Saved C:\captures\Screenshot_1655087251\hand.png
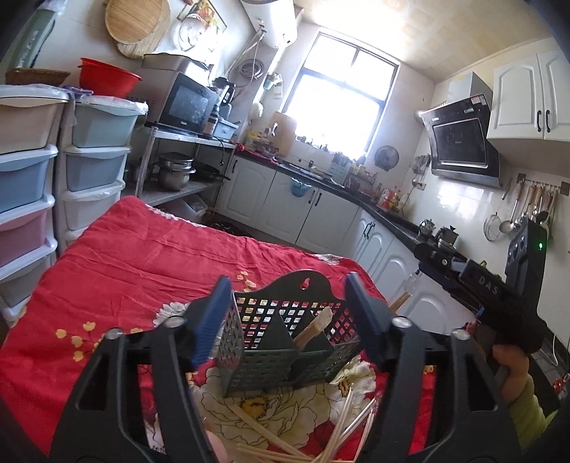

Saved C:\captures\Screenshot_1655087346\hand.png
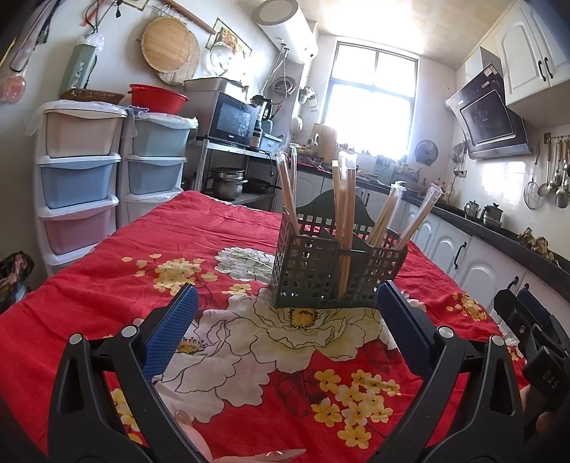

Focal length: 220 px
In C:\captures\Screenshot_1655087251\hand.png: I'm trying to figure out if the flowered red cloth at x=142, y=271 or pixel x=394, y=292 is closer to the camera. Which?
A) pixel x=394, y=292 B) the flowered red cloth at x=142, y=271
B) the flowered red cloth at x=142, y=271
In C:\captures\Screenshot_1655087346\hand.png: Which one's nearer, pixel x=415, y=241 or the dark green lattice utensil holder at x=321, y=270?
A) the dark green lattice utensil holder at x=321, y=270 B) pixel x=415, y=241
A) the dark green lattice utensil holder at x=321, y=270
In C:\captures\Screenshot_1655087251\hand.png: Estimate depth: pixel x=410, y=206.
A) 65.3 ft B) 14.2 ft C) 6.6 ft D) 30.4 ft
C) 6.6 ft
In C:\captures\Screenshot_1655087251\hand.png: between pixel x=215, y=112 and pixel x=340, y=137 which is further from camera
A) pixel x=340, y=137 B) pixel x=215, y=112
A) pixel x=340, y=137
